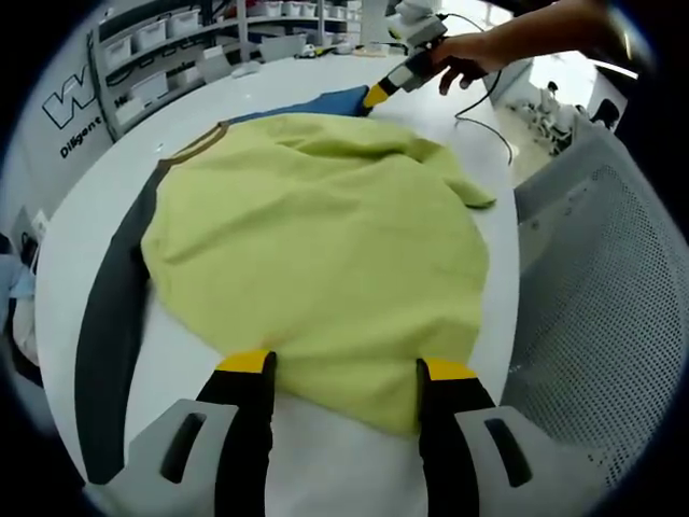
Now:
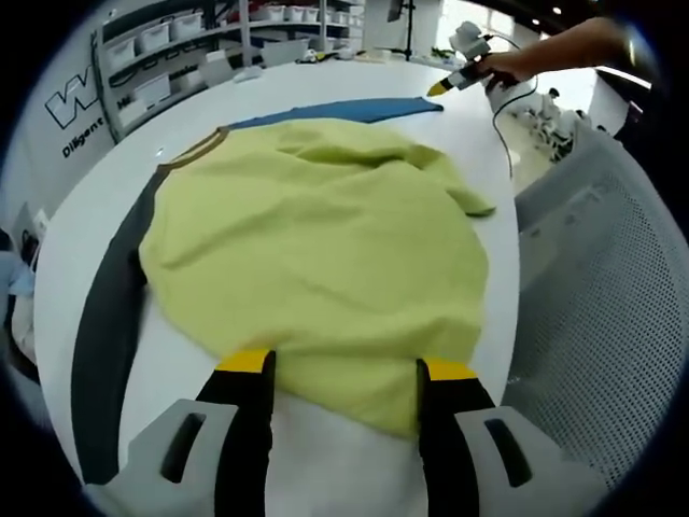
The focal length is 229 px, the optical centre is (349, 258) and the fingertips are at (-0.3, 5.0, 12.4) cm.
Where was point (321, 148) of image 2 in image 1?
[321, 141]
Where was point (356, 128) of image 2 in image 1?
[356, 122]
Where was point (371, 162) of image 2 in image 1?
[372, 155]
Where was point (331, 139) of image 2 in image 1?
[331, 133]
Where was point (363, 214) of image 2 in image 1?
[363, 209]
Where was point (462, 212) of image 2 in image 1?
[462, 204]
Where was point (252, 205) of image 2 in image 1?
[255, 198]
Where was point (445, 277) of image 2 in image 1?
[445, 272]
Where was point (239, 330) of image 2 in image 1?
[243, 327]
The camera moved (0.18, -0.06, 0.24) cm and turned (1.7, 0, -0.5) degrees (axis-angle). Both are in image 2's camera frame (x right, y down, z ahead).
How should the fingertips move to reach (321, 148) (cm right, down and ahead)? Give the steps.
Same point in image 1: (321, 141)
Lens distortion: small
Corrected for the turn = (321, 141) rotated by (-1.7, 0, 0.5) degrees = (322, 149)
Parallax in x = 322 − 321 = 1 px, too small to triangulate
Estimated depth ≈ 23.1 cm
Right of the camera ≈ -3.1 cm
Down from the camera ≈ -12.2 cm
From the fingertips = (right, down, depth) − fingertips = (-3.1, -12.2, 23.1) − (-0.3, 5.0, 12.4) = (-2.8, -17.2, 10.7) cm
Between the fingers? no
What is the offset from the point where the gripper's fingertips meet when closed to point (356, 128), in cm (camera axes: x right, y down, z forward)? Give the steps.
Same point in image 1: (356, 122)
Lens distortion: too large to triangulate
Estimated depth ≈ 24.4 cm
Right of the camera ≈ 0.9 cm
Down from the camera ≈ -15.6 cm
From the fingertips = (right, down, depth) − fingertips = (0.9, -15.6, 24.4) − (-0.3, 5.0, 12.4) = (1.2, -20.6, 12.0) cm
Between the fingers? no
